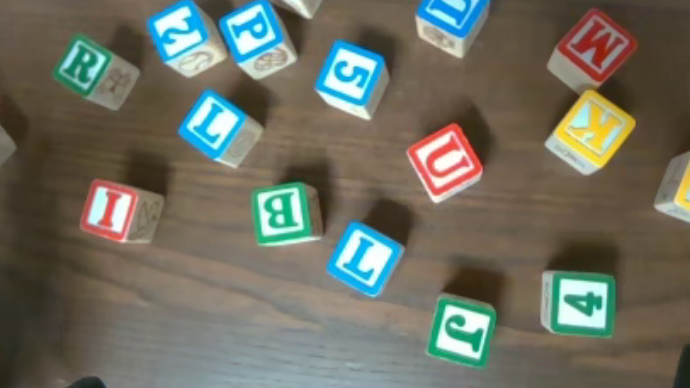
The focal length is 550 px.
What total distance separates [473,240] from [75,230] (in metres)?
0.246

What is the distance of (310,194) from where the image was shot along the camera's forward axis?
1.003 feet

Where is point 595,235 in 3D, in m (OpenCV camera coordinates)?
(0.139, 0.023, 0.296)

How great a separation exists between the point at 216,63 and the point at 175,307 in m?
0.151

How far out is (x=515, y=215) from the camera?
305 mm

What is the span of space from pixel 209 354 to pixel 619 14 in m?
0.309

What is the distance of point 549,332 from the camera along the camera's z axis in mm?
295

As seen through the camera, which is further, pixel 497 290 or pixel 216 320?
pixel 216 320

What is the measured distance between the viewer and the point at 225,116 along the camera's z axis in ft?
1.021

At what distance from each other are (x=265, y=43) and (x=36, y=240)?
0.196 metres

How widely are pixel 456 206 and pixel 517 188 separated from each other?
0.118 feet

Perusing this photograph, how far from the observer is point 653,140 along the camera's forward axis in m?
0.295

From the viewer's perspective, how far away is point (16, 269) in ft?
1.182

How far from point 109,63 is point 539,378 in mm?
303

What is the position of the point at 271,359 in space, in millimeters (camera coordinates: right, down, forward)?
(-43, 97, 323)

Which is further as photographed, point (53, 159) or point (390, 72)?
point (53, 159)

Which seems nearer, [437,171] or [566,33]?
[437,171]

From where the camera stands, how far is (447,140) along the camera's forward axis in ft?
0.939

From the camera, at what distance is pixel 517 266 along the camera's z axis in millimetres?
302

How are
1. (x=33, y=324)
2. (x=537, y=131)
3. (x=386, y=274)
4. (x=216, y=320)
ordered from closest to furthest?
1. (x=386, y=274)
2. (x=537, y=131)
3. (x=216, y=320)
4. (x=33, y=324)

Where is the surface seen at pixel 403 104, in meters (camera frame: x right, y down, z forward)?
(0.035, -0.052, 0.324)

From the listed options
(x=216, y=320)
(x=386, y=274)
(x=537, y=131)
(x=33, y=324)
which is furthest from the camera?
(x=33, y=324)

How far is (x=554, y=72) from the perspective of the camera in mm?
304
